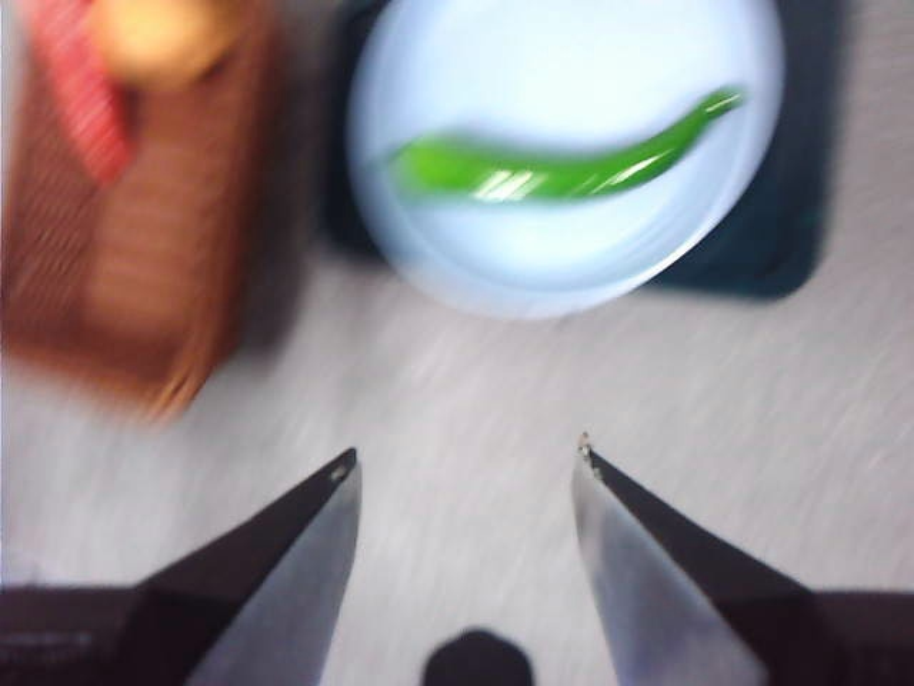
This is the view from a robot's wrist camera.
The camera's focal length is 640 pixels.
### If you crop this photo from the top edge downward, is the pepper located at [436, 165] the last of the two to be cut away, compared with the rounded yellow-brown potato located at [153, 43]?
yes

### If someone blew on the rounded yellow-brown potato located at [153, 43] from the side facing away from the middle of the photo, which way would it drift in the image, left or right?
right

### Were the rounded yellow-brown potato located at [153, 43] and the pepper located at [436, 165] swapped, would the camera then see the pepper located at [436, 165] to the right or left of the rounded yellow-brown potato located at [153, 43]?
left

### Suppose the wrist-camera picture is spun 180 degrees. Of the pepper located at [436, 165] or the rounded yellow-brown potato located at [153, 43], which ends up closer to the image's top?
the pepper

